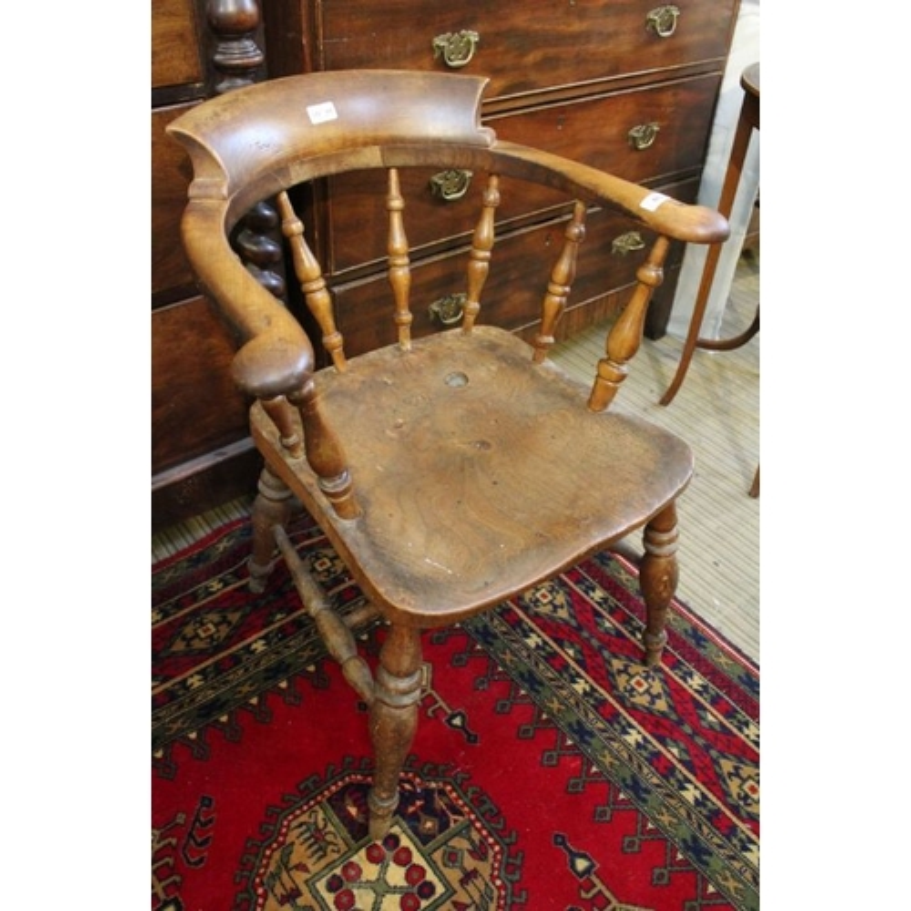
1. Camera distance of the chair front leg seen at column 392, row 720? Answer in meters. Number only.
1.77
